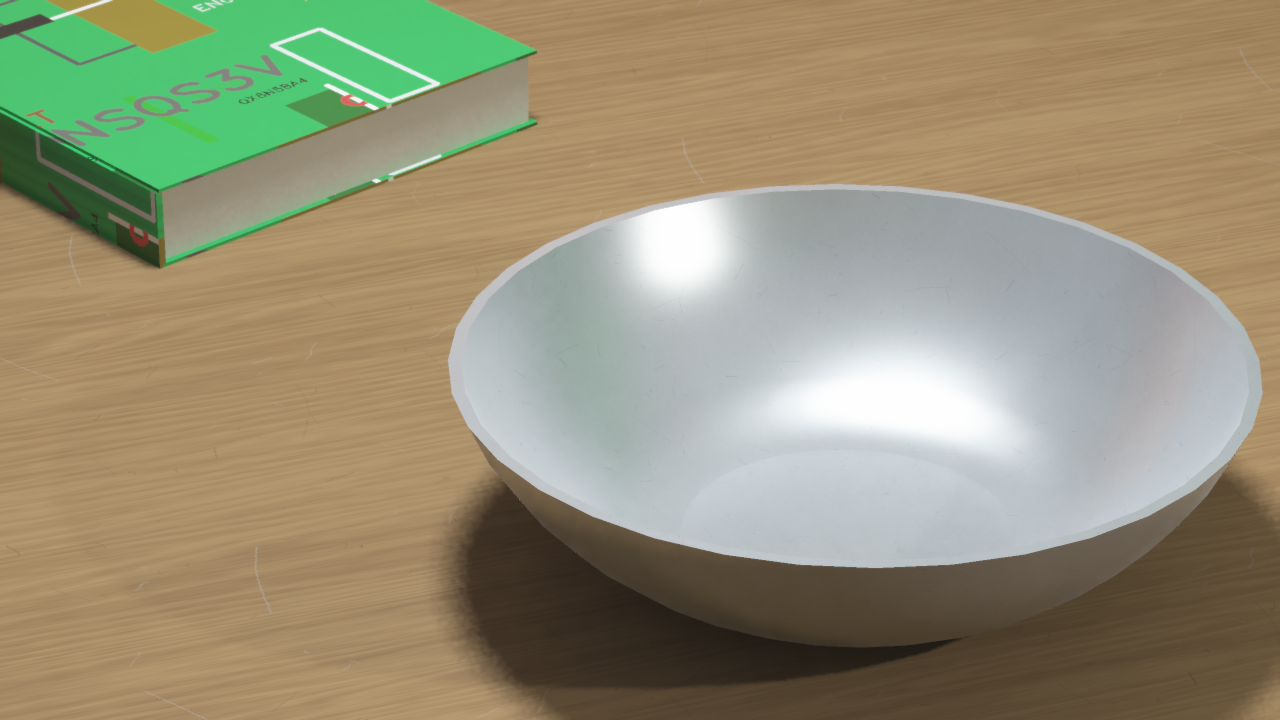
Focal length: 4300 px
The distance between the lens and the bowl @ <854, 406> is 103.6 centimeters.
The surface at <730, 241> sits 104.5 centimeters from the camera.
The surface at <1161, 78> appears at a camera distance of 122.5 centimeters.
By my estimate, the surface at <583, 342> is 102.0 centimeters from the camera.
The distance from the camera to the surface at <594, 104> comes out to 120.8 centimeters.
